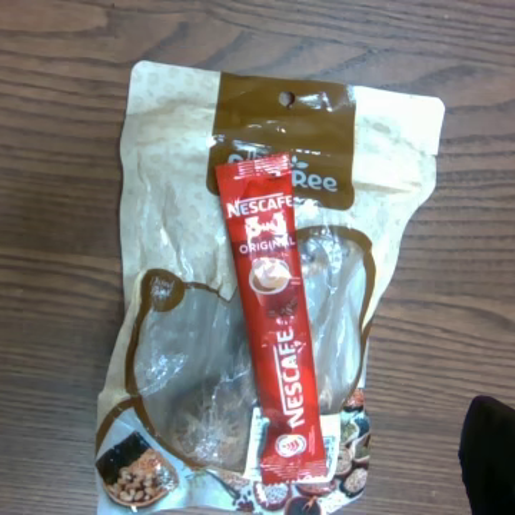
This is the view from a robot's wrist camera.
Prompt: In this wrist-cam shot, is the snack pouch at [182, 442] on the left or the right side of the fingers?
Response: Easy: left.

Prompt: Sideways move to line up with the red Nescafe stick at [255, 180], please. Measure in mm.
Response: It comes to 21 mm right.

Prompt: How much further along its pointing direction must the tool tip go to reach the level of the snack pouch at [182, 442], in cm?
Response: Approximately 9.6 cm.

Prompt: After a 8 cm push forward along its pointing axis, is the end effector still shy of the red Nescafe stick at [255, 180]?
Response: yes

